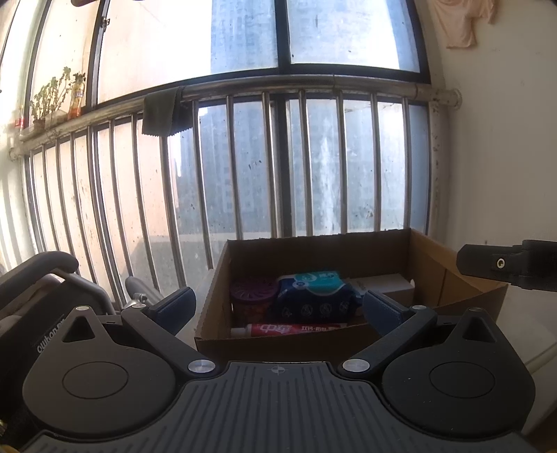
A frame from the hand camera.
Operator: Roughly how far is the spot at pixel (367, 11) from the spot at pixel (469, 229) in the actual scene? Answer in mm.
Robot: Approximately 884 mm
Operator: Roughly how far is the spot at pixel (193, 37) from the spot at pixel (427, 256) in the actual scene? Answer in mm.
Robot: Approximately 1022 mm
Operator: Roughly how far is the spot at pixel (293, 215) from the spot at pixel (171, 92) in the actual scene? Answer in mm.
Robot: Approximately 577 mm
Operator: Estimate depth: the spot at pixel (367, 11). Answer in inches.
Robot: Approximately 27.2 in
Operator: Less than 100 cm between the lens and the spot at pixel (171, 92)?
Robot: Yes
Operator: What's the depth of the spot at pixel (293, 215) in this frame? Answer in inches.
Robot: Approximately 34.2 in
